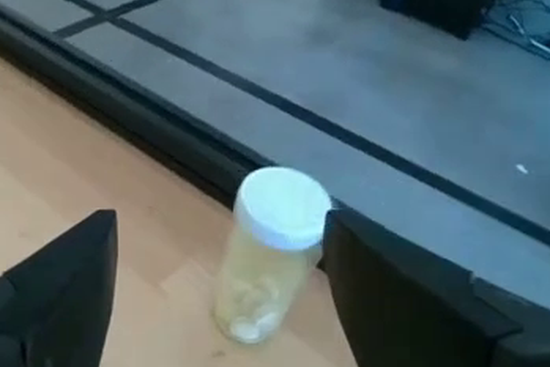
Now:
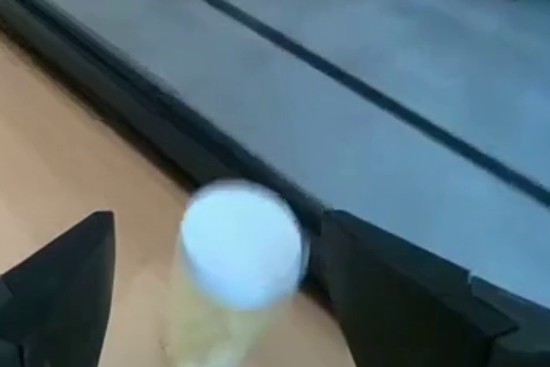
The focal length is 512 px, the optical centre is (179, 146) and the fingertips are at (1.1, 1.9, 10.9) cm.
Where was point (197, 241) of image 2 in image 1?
[253, 208]
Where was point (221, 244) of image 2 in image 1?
[274, 208]
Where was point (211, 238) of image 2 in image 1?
[267, 206]
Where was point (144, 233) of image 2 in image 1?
[183, 236]
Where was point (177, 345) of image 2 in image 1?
[226, 313]
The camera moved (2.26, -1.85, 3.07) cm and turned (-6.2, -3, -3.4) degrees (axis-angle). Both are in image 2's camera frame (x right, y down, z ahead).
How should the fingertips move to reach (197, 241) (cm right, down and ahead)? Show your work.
Same point in image 1: (253, 208)
Lens distortion: small
Without the rotation = (253, 208) rotated by (6.2, 3, 3.4) degrees = (278, 158)
Disparity in y = 158 − 241 = -83 px
Pixels from centre = 158 − 146 = 12 px
Depth = (focal length × move down − pixels from centre × move ahead) / disparity = (512 × (-1.85) − 12 × 3.07) / (-83) = (-947.2 − 36.84) / (-83) = -984.04 / (-83) = 11.9 cm
Right of the camera = (x − centre x) × depth / focal length = (197 − 179) × 11.9 / 512 = 0.4 cm
Down from the camera = (y − centre y) × depth / focal length = (241 − 146) × 11.9 / 512 = 2.2 cm
From the fingertips = (right, down, depth) − fingertips = (0.4, 2.2, 11.9) − (1.1, 1.9, 10.9) = (-0.7, 0.3, 1.0) cm
Would the fingertips close on that exact spot? maybe
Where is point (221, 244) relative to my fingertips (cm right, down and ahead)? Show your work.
Same point in image 1: (274, 208)
Lens distortion: small
Without the rotation = (274, 208) rotated by (6.2, 3, 3.4) degrees = (299, 159)
Disparity in y = 159 − 244 = -85 px
Pixels from centre = 159 − 146 = 13 px
Depth = (focal length × move down − pixels from centre × move ahead) / disparity = (512 × (-1.85) − 13 × 3.07) / (-85) = (-947.2 − 39.91) / (-85) = -987.11 / (-85) = 11.6 cm
Right of the camera = (x − centre x) × depth / focal length = (221 − 179) × 11.6 / 512 = 1.0 cm
Down from the camera = (y − centre y) × depth / focal length = (244 − 146) × 11.6 / 512 = 2.2 cm
From the fingertips = (right, down, depth) − fingertips = (1.0, 2.2, 11.6) − (1.1, 1.9, 10.9) = (-0.1, 0.3, 0.7) cm
Would the fingertips close on that exact spot? maybe
